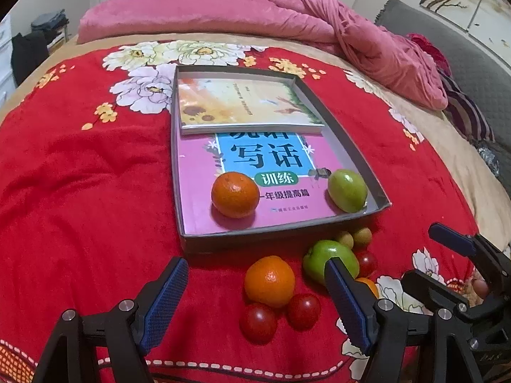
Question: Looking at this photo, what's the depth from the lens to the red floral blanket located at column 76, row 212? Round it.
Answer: I'd say 16 centimetres.

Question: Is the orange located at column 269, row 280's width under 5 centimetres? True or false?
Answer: true

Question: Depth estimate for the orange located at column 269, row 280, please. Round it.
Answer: Roughly 15 centimetres from the viewpoint.

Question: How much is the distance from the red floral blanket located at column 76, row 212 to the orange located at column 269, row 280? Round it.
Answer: About 19 centimetres, straight-line.

